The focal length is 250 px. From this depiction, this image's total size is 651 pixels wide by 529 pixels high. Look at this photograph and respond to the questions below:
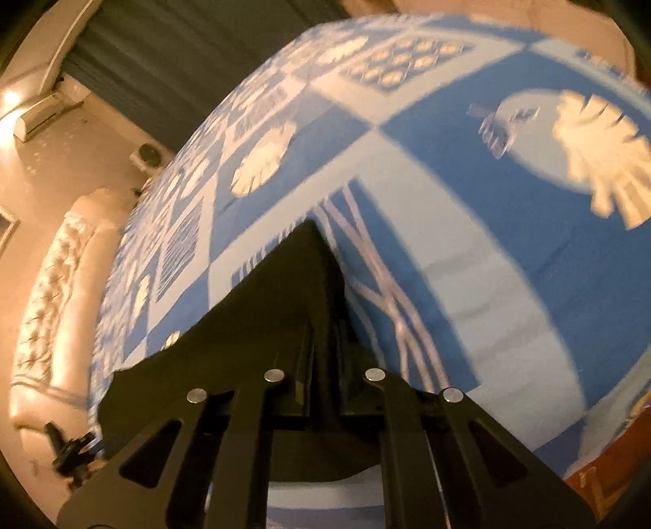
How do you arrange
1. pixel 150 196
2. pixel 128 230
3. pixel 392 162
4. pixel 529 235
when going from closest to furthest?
pixel 529 235 < pixel 392 162 < pixel 150 196 < pixel 128 230

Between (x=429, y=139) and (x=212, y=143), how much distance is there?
0.632m

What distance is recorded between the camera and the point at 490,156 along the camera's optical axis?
12.5 cm

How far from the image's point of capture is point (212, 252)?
27.1cm

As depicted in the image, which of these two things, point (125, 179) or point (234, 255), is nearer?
point (234, 255)

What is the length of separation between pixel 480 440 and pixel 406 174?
0.158 metres

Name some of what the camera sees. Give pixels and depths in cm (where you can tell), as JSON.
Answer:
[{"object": "pants", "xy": [260, 309], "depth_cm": 15.6}, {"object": "patterned cover", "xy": [488, 252], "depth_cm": 10.7}, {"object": "tufted cream headboard", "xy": [53, 293]}]

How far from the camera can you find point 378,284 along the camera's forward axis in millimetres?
137

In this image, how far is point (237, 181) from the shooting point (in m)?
0.319

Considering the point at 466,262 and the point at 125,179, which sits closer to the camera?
the point at 466,262

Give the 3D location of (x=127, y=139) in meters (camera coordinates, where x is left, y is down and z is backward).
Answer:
(2.412, -1.505, -2.046)

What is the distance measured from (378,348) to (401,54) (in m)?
0.352

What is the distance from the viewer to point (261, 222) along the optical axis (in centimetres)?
23.2

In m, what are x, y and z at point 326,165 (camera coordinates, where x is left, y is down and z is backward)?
(-0.001, -0.087, -0.213)

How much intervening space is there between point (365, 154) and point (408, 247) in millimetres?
98

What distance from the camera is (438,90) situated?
0.571 feet

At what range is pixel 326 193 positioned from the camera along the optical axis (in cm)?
19.7

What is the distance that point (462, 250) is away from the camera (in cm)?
11.7
